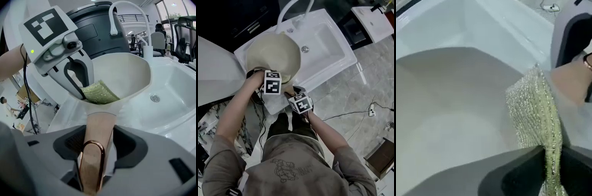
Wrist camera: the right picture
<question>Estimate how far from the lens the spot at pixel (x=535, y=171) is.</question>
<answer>79 mm</answer>
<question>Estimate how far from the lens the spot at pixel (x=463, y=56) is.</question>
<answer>166 mm</answer>
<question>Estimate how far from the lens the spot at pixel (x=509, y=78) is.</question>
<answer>146 mm</answer>
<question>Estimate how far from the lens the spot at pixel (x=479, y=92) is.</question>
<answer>186 mm</answer>
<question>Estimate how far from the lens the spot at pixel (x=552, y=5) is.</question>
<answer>1355 mm</answer>
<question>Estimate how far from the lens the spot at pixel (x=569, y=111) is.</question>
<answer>105 mm</answer>
